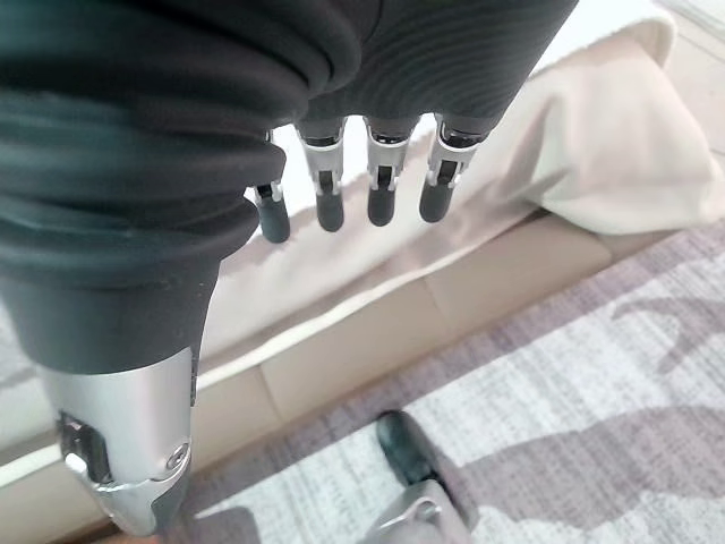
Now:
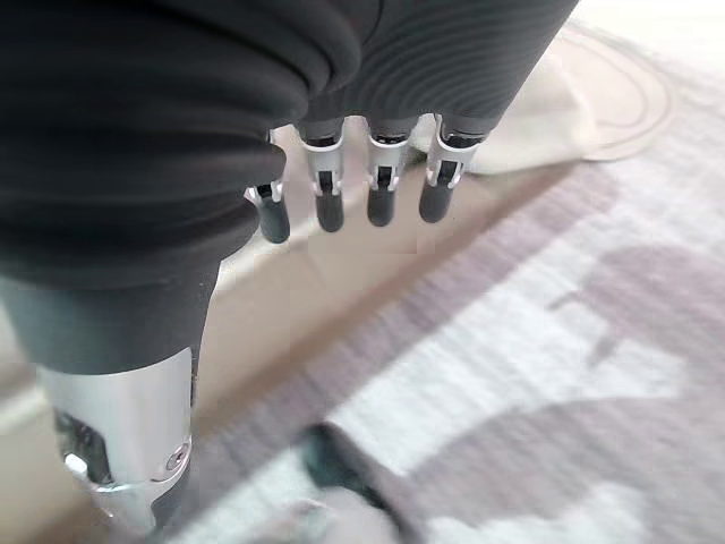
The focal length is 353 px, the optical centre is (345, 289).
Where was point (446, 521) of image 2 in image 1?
[494, 511]
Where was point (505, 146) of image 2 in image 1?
[634, 219]
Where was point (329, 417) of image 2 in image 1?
[405, 408]
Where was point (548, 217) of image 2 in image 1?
[649, 254]
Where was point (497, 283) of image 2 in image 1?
[583, 316]
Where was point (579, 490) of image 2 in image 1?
[614, 511]
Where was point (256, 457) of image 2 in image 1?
[345, 430]
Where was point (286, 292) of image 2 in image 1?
[412, 329]
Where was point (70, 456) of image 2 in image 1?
on the gripper
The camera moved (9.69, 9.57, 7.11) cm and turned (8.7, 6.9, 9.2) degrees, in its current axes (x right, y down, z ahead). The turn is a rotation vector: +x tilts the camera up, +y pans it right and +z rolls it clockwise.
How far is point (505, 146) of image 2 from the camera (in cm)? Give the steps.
Match in image 1: (634, 219)
Lens distortion: small
Without the rotation = (634, 219) rotated by (-8.7, -6.9, -9.2) degrees = (554, 240)
Parallax in y = 240 − 146 = 94 px
Pixels from centre = 240 − 289 = -49 px
Depth = (focal length × move down − pixels from centre × move ahead) ÷ parallax = (353 × 9.57 − (-49) × 7.11) ÷ 94 = (3378.21 − (-348.39)) ÷ 94 = 3726.6 ÷ 94 = 39.6 cm
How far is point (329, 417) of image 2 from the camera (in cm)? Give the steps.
Match in image 1: (405, 408)
Lens distortion: small
Without the rotation = (405, 408) rotated by (-8.7, -6.9, -9.2) degrees = (388, 460)
Parallax in x = 388 − 329 = 59 px
Pixels from centre = 388 − 345 = 43 px
Depth = (focal length × move right − pixels from centre × move ahead) ÷ parallax = (353 × 9.69 − 43 × 7.11) ÷ 59 = (3420.57 − 305.73) ÷ 59 = 3114.84 ÷ 59 = 52.8 cm
